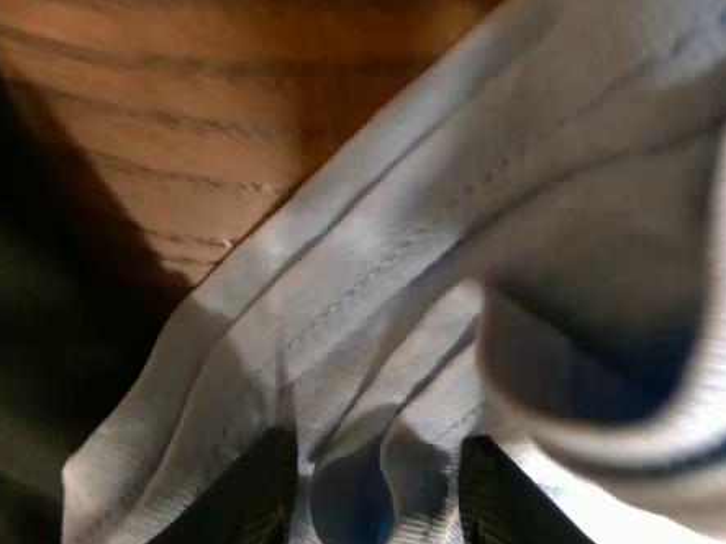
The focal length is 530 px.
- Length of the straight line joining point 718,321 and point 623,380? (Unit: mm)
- Roughly 16 millimetres in a straight line.
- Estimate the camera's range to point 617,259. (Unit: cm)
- Roughly 7.1 centimetres from the viewpoint.
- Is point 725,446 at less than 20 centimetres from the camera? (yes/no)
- Yes
